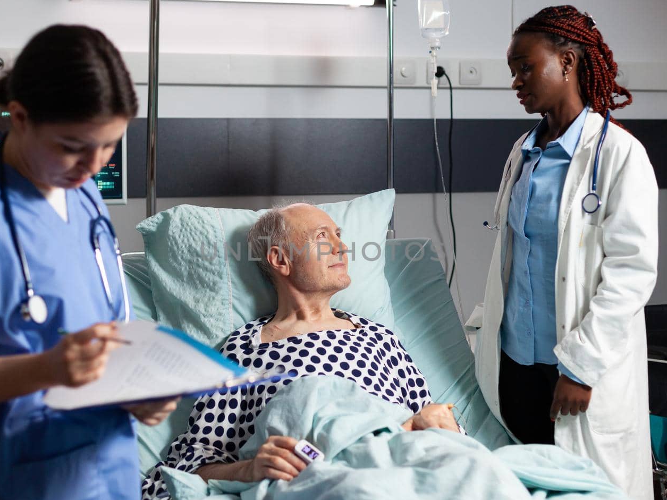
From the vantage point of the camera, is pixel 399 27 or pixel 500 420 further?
pixel 399 27

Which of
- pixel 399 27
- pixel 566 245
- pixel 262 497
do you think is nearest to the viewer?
pixel 262 497

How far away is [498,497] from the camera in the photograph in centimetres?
124

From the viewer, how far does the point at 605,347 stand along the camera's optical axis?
66.4 inches

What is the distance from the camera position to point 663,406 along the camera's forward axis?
238 centimetres

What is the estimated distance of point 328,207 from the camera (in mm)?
2232

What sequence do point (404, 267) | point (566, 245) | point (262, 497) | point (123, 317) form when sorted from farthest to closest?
point (404, 267), point (566, 245), point (262, 497), point (123, 317)

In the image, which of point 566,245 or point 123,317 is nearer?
point 123,317

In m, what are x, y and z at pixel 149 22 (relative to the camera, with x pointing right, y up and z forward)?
(-0.54, 0.67, 2.29)

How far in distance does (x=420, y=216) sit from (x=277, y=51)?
2.68 ft

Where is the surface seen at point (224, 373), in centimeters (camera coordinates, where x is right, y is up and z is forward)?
(-12, -14, 88)

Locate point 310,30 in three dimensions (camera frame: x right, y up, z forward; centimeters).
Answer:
(-8, 79, 279)

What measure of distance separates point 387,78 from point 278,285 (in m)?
1.01

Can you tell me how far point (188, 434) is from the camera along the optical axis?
174 centimetres

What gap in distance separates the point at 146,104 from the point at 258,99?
15.5 inches

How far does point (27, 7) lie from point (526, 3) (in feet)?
5.84

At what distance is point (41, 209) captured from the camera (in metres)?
1.00

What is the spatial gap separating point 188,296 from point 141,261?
0.73 feet

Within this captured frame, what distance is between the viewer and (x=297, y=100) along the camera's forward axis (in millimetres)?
2810

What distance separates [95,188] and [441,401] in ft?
3.95

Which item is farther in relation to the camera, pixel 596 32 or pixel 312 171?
pixel 312 171

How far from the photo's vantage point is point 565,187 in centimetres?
176

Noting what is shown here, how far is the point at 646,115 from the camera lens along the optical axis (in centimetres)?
315
